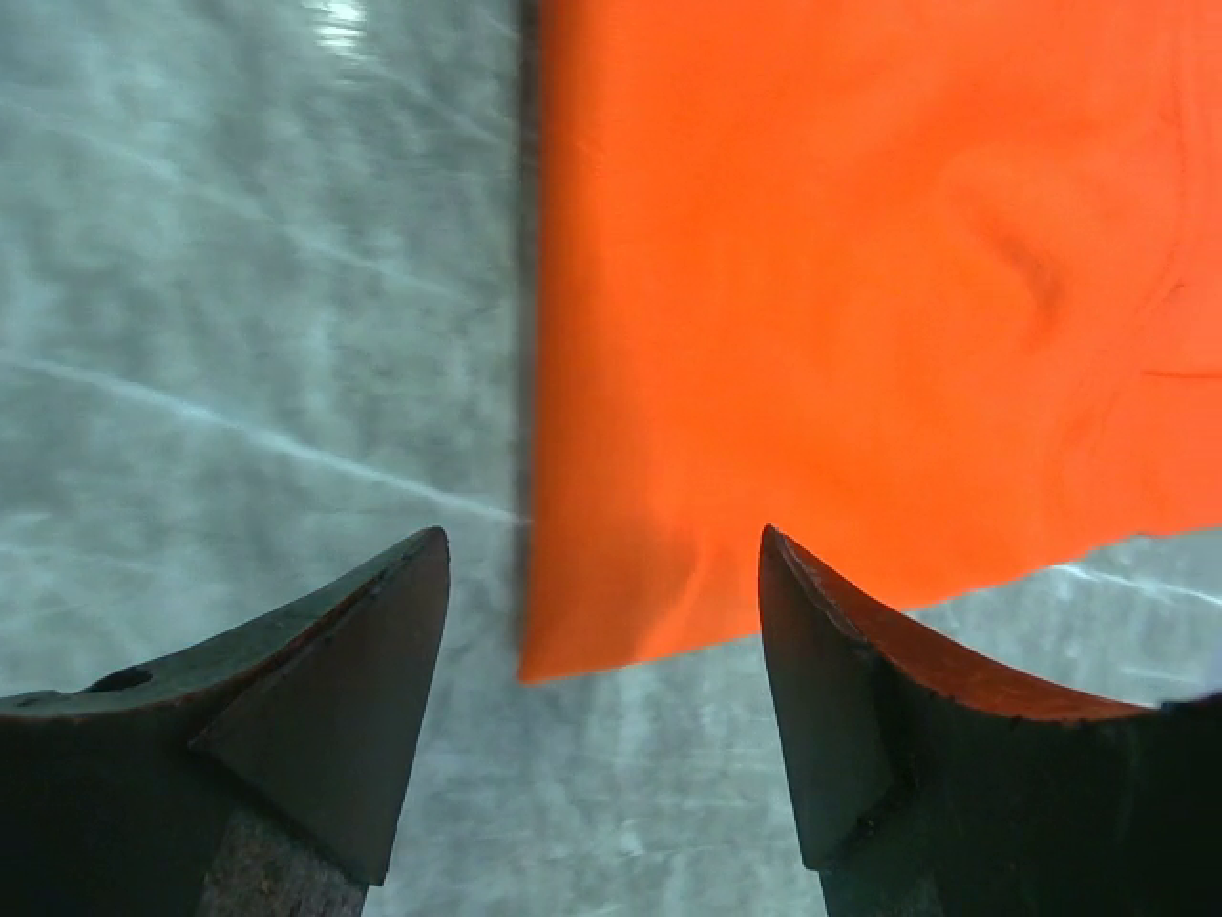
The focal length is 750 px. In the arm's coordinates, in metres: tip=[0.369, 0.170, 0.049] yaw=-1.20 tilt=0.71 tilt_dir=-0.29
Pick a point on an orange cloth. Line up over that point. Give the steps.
Orange cloth: pixel (881, 297)
Spot straight below the gripper: (534, 488)
Offset right in the picture ≈ 0.090 m
Offset up in the picture ≈ 0.041 m
Picture right, in the arm's axes = (cos(yaw), sin(yaw)) = (cos(-1.20), sin(-1.20)) = (0.362, -0.932)
Picture up, in the arm's axes = (-sin(yaw), cos(yaw)) = (0.932, 0.362)
Move = offset right · picture right + offset up · picture up = 0.090 · (0.362, -0.932) + 0.041 · (0.932, 0.362) = (0.071, -0.069) m
Target = tip + move = (0.369, 0.170) + (0.071, -0.069) = (0.440, 0.101) m
Length of the move = √(0.071² + (-0.069)²) = 0.099 m
Lined up to begin with (within 0.02 m)? 0.099 ≥ 0.02, so no
